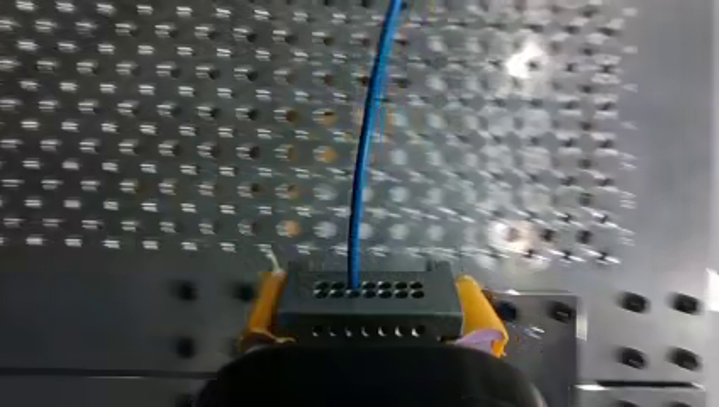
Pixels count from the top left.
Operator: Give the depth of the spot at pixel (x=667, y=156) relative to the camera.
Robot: ~278 mm
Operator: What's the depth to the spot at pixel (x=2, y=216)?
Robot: ~265 mm
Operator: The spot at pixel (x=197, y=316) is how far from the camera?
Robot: ~272 mm
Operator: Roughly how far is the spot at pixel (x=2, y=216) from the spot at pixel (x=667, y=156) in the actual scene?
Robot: ~353 mm
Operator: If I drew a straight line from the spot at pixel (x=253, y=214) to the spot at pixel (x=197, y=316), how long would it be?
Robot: ~62 mm
